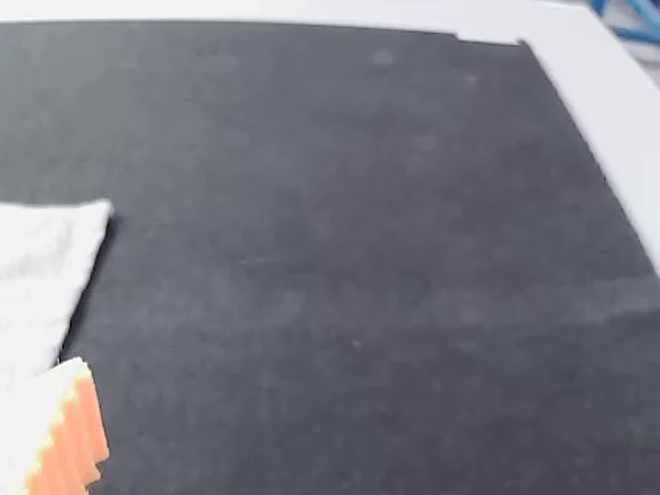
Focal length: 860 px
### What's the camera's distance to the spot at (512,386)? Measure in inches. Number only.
15.9

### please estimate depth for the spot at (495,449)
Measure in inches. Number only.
14.4

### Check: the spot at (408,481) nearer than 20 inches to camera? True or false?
True

